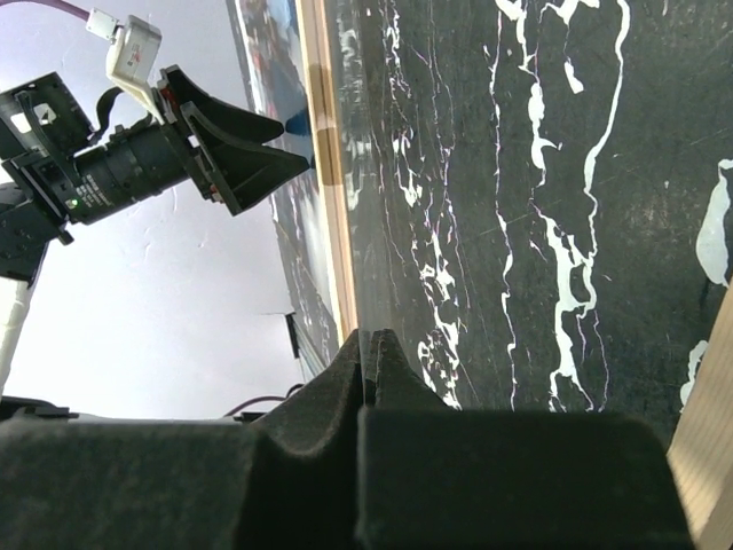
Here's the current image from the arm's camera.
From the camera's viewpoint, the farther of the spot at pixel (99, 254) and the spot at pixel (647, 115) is the spot at pixel (99, 254).
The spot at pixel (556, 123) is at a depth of 16.0 cm.
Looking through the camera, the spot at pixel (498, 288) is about 22.0 cm away.
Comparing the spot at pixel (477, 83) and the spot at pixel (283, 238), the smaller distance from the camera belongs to the spot at pixel (477, 83).
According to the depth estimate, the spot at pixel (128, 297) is 84.7 cm from the camera.
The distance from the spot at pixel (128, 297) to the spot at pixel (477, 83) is 79.2 cm.
